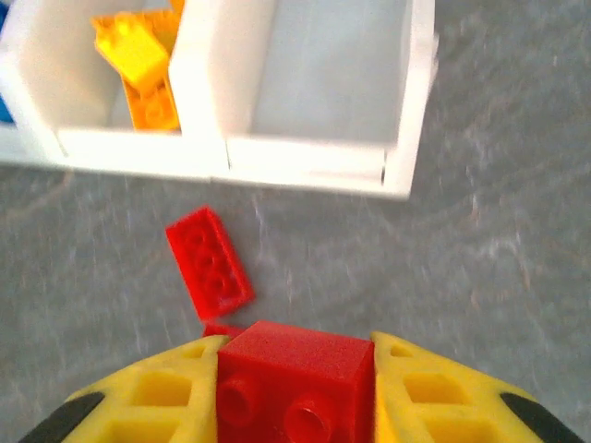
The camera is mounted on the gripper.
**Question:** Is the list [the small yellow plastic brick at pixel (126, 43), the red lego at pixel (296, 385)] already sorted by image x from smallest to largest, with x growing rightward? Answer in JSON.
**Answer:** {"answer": "yes"}

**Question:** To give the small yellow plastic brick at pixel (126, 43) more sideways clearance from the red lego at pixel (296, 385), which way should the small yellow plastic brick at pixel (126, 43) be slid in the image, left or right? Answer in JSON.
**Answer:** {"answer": "left"}

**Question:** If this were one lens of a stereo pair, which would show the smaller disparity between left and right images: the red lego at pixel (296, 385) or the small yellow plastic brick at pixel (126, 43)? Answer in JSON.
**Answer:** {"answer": "the small yellow plastic brick"}

